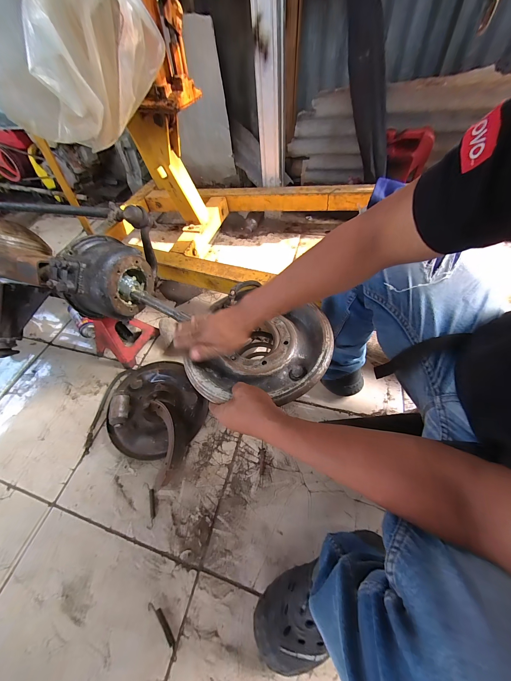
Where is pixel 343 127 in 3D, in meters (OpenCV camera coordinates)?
(0.379, -0.920, 1.043)

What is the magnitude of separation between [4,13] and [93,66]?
0.416 ft

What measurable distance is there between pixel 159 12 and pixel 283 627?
125.2 cm

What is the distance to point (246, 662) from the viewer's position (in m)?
0.426

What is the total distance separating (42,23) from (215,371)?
24.63 inches

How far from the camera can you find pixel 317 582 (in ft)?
1.222

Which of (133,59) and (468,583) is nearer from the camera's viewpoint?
(468,583)

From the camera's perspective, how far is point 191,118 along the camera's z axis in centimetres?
110.6

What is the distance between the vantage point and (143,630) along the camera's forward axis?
0.456 m

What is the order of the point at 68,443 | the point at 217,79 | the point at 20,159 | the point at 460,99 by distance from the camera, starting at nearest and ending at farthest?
1. the point at 68,443
2. the point at 460,99
3. the point at 217,79
4. the point at 20,159

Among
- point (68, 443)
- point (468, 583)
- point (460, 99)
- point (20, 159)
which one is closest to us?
point (468, 583)

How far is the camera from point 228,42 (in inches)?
37.43

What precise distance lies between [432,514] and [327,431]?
11.7cm

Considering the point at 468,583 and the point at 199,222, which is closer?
the point at 468,583

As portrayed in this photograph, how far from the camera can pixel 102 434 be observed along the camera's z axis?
0.684 metres

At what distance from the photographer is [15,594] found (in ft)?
1.641

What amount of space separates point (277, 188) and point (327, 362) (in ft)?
3.240

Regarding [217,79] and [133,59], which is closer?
[133,59]

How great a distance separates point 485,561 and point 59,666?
2.369 ft

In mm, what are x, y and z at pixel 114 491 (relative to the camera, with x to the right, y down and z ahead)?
(-349, 373, 600)

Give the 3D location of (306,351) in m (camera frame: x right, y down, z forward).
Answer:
(0.091, 0.019, 0.435)

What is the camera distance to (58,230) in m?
1.329

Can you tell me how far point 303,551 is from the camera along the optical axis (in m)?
0.500
